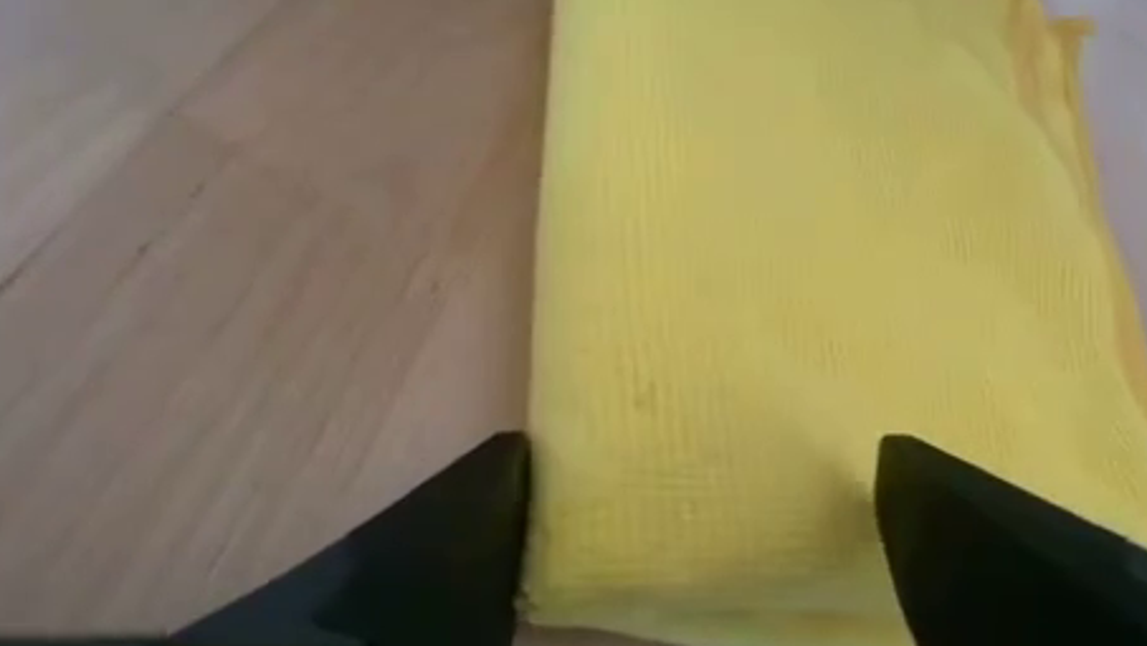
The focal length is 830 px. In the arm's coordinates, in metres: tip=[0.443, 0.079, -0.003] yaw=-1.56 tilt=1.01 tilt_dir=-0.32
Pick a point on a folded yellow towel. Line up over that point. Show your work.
Folded yellow towel: at (819, 274)
Going straight down, the gripper lands at: (692, 489)
Offset right in the image: about 0.027 m
Offset up in the image: about 0.045 m
Image right, in the arm's axes = (cos(yaw), sin(yaw)) = (cos(-1.56), sin(-1.56)) = (0.011, -1.000)
Image up, in the arm's axes = (-sin(yaw), cos(yaw)) = (1.000, 0.011)
Move = offset right * image right + offset up * image up = 0.027 * (0.011, -1.000) + 0.045 * (1.000, 0.011) = (0.045, -0.027) m
Target = tip + move = (0.443, 0.079) + (0.045, -0.027) = (0.488, 0.052) m
Distance to move = sqrt(0.045^2 + (-0.027)^2) = 0.052 m
Lined up before moving (within 0.02 m)? 0.052 >= 0.02, so no
